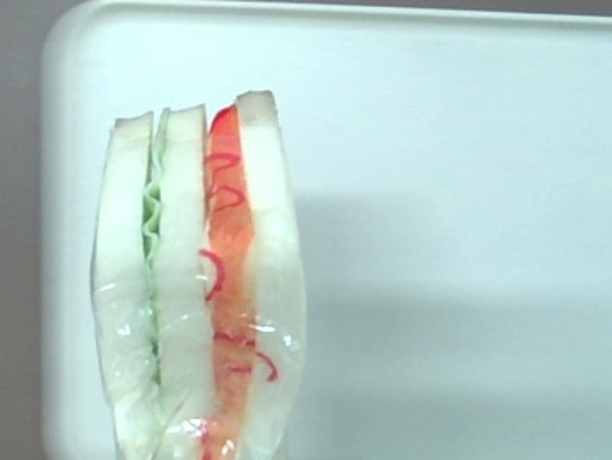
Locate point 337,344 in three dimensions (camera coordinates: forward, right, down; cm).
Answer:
(36.4, 1.7, 6.3)

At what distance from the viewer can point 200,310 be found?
0.13 m

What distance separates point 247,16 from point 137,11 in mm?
57

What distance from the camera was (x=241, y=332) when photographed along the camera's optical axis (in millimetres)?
133

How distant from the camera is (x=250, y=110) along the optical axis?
0.531ft

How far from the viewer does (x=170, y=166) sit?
0.15 metres

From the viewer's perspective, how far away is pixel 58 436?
0.36m

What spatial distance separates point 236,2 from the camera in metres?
0.34

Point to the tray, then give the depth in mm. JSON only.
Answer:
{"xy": [520, 238], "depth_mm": 364}

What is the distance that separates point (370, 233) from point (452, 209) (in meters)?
0.04

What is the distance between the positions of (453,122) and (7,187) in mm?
241

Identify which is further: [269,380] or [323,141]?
[323,141]

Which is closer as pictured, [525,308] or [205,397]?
[205,397]

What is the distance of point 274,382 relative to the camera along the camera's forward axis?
0.13 m

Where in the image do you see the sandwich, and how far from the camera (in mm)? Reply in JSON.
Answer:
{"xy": [199, 341], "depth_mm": 130}

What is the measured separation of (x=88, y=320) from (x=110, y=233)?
0.24 metres

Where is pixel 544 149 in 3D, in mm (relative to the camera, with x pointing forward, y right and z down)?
(360, 124, -41)

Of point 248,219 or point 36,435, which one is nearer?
point 248,219

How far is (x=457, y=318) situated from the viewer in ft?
1.20
